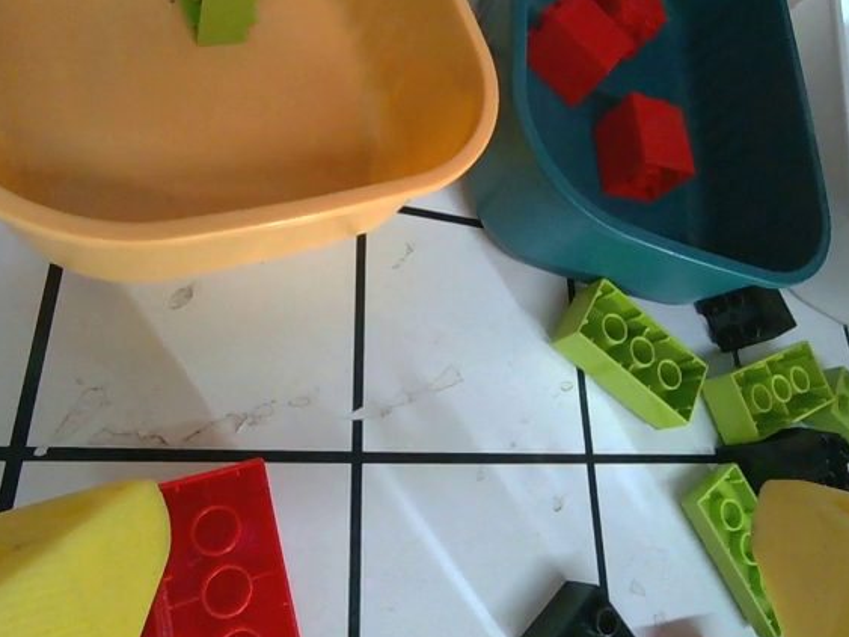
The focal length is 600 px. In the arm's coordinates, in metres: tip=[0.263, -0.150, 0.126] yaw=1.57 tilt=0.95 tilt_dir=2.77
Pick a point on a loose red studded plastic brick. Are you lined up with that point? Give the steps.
Loose red studded plastic brick: at (219, 568)
Where the gripper would land if lowered vertically: (292, 525)
Gap right in the image ≈ -0.023 m
Gap up in the image ≈ -0.012 m
Image right, in the arm's axes = (cos(yaw), sin(yaw)) = (cos(1.57), sin(1.57)) = (0.001, 1.000)
Image up, in the arm's axes = (-sin(yaw), cos(yaw)) = (-1.000, 0.001)
Move = gap right × image right + gap up × image up = -0.023 × (0.001, 1.000) + (-0.012) × (-1.000, 0.001) = (0.012, -0.023) m
Goal = tip + move = (0.263, -0.150) + (0.012, -0.023) = (0.275, -0.173) m
Length of the move = √(0.012² + (-0.023)²) = 0.026 m
Lined up (within 0.02 m)? 0.026 ≥ 0.02, so no
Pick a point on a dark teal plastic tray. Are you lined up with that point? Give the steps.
Dark teal plastic tray: at (754, 184)
Where the gripper would land if lowered vertically: (292, 525)
Gap right in the image ≈ 0.204 m
Gap up in the image ≈ 0.160 m
Image right, in the arm's axes = (cos(yaw), sin(yaw)) = (cos(1.57), sin(1.57)) = (0.001, 1.000)
Image up, in the arm's axes = (-sin(yaw), cos(yaw)) = (-1.000, 0.001)
Move = gap right × image right + gap up × image up = 0.204 × (0.001, 1.000) + 0.160 × (-1.000, 0.001) = (-0.160, 0.204) m
Goal = tip + move = (0.263, -0.150) + (-0.160, 0.204) = (0.103, 0.054) m
Length of the move = √((-0.160)² + 0.204²) = 0.259 m
Lined up (within 0.02 m)? 0.259 ≥ 0.02, so no
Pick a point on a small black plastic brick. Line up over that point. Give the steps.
Small black plastic brick: at (573, 621)
Where the gripper would land if lowered vertically: (292, 525)
Gap right in the image ≈ 0.094 m
Gap up in the image ≈ -0.030 m
Image right, in the arm's axes = (cos(yaw), sin(yaw)) = (cos(1.57), sin(1.57)) = (0.001, 1.000)
Image up, in the arm's axes = (-sin(yaw), cos(yaw)) = (-1.000, 0.001)
Move = gap right × image right + gap up × image up = 0.094 × (0.001, 1.000) + (-0.030) × (-1.000, 0.001) = (0.030, 0.094) m
Goal = tip + move = (0.263, -0.150) + (0.030, 0.094) = (0.293, -0.056) m
Length of the move = √(0.030² + 0.094²) = 0.099 m
Lined up already (within 0.02 m)? 0.099 ≥ 0.02, so no
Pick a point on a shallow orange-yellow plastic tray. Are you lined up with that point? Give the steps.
Shallow orange-yellow plastic tray: at (302, 92)
Where the gripper would land if lowered vertically: (292, 525)
Gap right in the image ≈ -0.014 m
Gap up in the image ≈ 0.163 m
Image right, in the arm's axes = (cos(yaw), sin(yaw)) = (cos(1.57), sin(1.57)) = (0.001, 1.000)
Image up, in the arm's axes = (-sin(yaw), cos(yaw)) = (-1.000, 0.001)
Move = gap right × image right + gap up × image up = -0.014 × (0.001, 1.000) + 0.163 × (-1.000, 0.001) = (-0.163, -0.014) m
Goal = tip + move = (0.263, -0.150) + (-0.163, -0.014) = (0.100, -0.164) m
Length of the move = √((-0.163)² + (-0.014)²) = 0.164 m
Lined up (within 0.02 m)? 0.164 ≥ 0.02, so no
